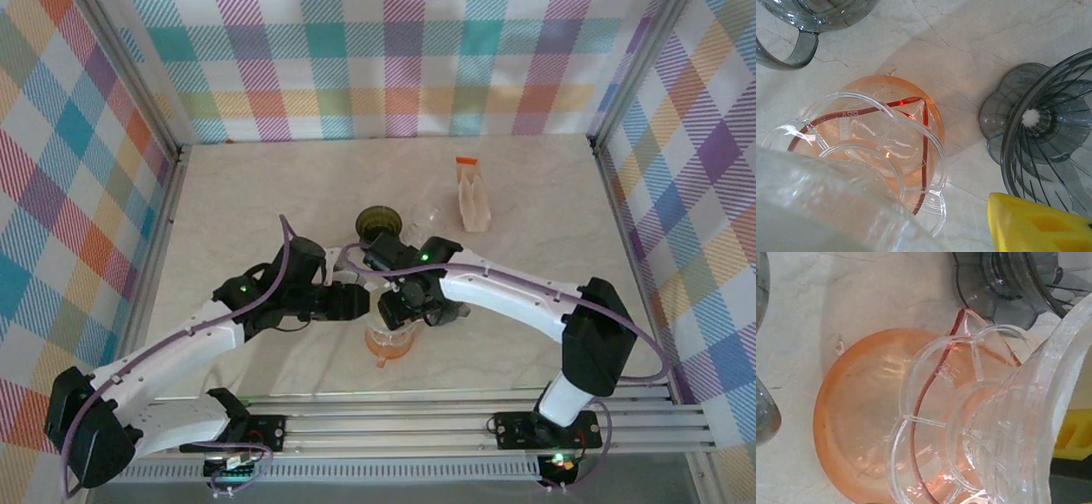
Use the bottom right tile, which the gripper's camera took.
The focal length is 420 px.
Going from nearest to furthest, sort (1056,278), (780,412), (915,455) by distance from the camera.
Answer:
1. (915,455)
2. (780,412)
3. (1056,278)

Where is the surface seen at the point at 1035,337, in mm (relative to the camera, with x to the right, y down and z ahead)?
(84, -31, 308)

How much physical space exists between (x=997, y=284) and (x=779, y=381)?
0.476ft

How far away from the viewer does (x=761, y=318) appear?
8.35 inches

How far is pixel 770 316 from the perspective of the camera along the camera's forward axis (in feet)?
0.729

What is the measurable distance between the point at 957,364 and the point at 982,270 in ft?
0.400

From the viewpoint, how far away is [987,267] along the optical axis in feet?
0.884

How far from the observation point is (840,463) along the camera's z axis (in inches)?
9.31

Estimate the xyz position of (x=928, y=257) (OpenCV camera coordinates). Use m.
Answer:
(0.003, -0.077, 0.267)

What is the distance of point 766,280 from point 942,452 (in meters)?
0.124

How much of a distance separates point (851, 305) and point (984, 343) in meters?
0.098

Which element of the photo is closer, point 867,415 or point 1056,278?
point 867,415

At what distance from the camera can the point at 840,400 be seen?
0.236 meters

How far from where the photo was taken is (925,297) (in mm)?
265

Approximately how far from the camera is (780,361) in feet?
0.738

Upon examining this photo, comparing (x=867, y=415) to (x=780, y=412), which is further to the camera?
(x=867, y=415)

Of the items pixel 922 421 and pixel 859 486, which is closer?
pixel 922 421

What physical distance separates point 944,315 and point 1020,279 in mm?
62

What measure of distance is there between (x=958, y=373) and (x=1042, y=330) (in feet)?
0.548

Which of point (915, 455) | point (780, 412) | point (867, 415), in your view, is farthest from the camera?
point (867, 415)

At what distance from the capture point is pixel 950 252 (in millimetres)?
275

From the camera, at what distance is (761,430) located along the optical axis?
0.150 metres

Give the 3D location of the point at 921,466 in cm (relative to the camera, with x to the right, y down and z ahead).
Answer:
(-0.1, 3.3, 16.0)
